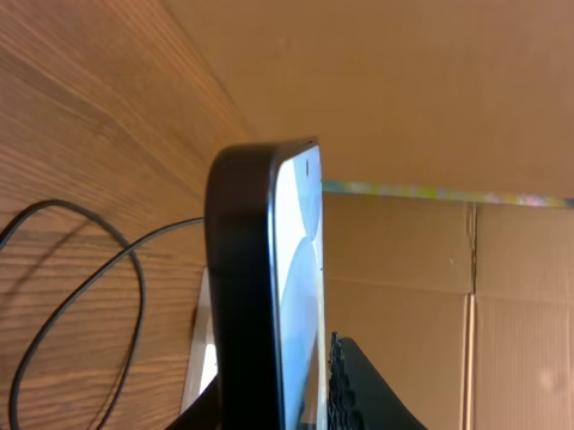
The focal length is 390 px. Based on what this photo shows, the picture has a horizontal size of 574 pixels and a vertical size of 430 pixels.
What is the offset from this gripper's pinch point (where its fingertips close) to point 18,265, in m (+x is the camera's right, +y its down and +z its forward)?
(-0.192, 0.002, 0.185)

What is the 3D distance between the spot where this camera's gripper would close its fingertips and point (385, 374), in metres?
0.847

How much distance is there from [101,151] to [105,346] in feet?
0.595

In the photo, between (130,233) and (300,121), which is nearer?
(130,233)

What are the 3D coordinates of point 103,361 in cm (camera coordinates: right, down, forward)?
(-17.1, 13.7, 37.0)

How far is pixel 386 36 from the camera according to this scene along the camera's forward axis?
1.421 ft

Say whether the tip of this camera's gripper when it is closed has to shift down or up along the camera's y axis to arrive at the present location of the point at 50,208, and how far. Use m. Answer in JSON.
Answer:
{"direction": "up", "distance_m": 0.039}

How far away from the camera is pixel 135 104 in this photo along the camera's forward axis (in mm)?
389

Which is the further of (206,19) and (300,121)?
(300,121)

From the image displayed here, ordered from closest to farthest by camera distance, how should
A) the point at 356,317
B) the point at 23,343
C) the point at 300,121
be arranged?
1. the point at 23,343
2. the point at 300,121
3. the point at 356,317

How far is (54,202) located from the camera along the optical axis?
0.304 metres

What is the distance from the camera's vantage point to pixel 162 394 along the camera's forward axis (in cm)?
47.0

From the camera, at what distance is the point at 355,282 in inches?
35.92

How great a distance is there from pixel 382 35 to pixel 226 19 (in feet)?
0.579

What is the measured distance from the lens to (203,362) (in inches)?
20.74

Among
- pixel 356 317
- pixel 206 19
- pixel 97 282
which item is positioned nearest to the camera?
pixel 97 282

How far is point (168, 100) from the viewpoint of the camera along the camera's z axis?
442 millimetres

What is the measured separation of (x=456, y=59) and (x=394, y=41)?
81mm

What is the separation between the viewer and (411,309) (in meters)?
0.870

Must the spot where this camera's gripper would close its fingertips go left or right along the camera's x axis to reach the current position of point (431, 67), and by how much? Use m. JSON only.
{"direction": "right", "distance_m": 0.176}

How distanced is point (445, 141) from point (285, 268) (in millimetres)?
666

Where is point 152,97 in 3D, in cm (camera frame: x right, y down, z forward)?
(-14.1, -12.4, 41.6)

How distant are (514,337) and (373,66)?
0.677 meters

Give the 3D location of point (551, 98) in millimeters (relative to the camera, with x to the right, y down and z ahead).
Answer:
(352, -155, 494)

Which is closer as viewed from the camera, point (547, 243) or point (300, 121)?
point (300, 121)

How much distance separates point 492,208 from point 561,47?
0.535 m

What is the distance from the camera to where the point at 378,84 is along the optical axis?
52.2 centimetres
